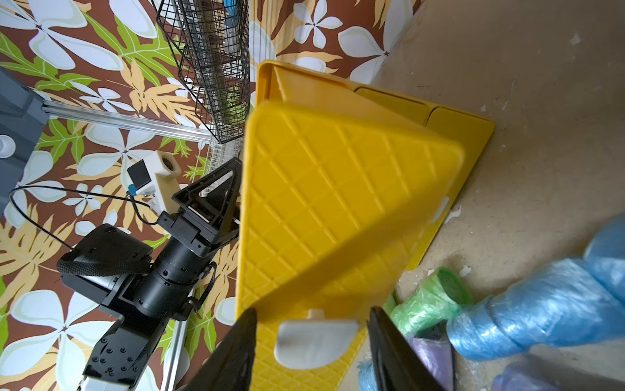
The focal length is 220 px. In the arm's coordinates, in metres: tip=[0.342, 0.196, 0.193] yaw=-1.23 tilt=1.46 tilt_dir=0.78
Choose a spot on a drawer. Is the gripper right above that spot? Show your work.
Drawer: pixel (338, 189)
Going straight down, the gripper lands at: (312, 320)
Offset right in the picture ≈ 0.052 m
Offset up in the picture ≈ 0.027 m
Picture right, in the arm's axes = (cos(yaw), sin(yaw)) = (cos(-1.23), sin(-1.23)) = (0.334, -0.942)
Picture up, in the arm's axes = (-sin(yaw), cos(yaw)) = (0.942, 0.334)
Move = offset right * picture right + offset up * picture up = 0.052 * (0.334, -0.942) + 0.027 * (0.942, 0.334) = (0.043, -0.040) m
Target = tip + move = (0.342, 0.196) + (0.043, -0.040) = (0.385, 0.156) m
Length of the move = sqrt(0.043^2 + (-0.040)^2) = 0.059 m
Lined up (within 0.02 m)? 0.059 >= 0.02, so no
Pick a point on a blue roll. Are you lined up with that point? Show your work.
Blue roll: pixel (541, 305)
Going straight down, the gripper lands at: (312, 320)
Offset right in the picture ≈ -0.006 m, ignoring height (the point only appears right of the landing spot because of the viewpoint)
Offset up in the picture ≈ 0.017 m
Picture right, in the arm's axes = (cos(yaw), sin(yaw)) = (cos(-1.23), sin(-1.23)) = (0.334, -0.942)
Picture up, in the arm's axes = (-sin(yaw), cos(yaw)) = (0.942, 0.334)
Move = offset right * picture right + offset up * picture up = -0.006 * (0.334, -0.942) + 0.017 * (0.942, 0.334) = (0.014, 0.011) m
Target = tip + move = (0.342, 0.196) + (0.014, 0.011) = (0.356, 0.207) m
Length of the move = sqrt(0.014^2 + 0.011^2) = 0.018 m
Lined up (within 0.02 m)? 0.018 < 0.02, so yes
